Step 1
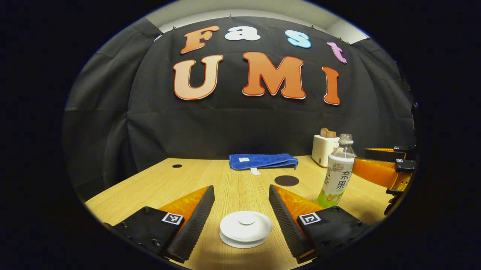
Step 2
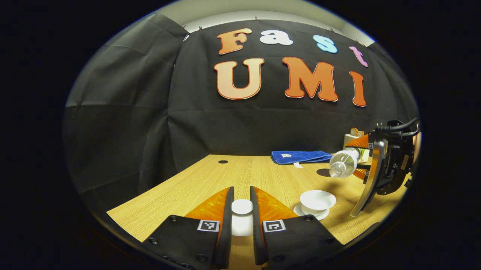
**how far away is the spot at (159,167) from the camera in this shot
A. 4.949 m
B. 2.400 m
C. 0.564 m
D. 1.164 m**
C

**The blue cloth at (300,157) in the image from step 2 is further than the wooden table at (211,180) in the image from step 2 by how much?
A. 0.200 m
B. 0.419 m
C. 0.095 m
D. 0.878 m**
A

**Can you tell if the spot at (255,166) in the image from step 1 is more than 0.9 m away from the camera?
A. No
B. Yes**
A

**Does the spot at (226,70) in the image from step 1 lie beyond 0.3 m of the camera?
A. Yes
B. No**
A

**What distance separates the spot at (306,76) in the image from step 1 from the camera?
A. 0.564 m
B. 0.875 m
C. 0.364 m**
A

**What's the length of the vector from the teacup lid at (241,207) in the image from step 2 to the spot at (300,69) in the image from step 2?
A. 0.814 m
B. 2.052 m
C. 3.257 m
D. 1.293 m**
A

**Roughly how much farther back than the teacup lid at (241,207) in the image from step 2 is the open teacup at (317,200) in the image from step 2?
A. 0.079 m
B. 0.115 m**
A

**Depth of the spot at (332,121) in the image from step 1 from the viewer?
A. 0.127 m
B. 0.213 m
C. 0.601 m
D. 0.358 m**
C

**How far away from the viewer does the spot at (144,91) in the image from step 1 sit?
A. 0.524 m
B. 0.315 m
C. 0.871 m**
A

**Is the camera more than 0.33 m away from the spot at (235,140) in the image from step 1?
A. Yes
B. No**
A

